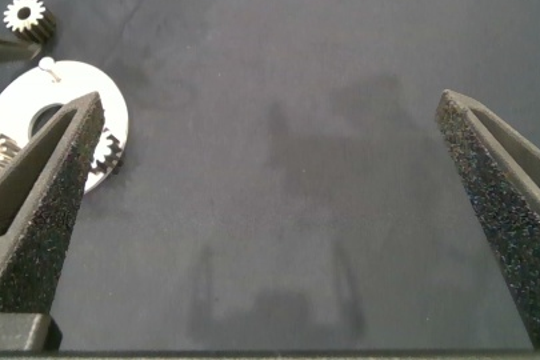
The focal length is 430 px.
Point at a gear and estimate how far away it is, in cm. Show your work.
Location: (30, 19)
Edge pixels: (12, 2), (49, 39)
Span in pixels = sqrt((49 - 12)^2 + (39 - 2)^2) = 52 px
Actual span ≈ 5.0 cm
Distance = focal length * actual span / span in pixels = 430 * 5.0 / 52 = 41.3 cm
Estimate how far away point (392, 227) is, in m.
0.352
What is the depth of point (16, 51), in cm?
38.7
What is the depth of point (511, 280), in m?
0.090
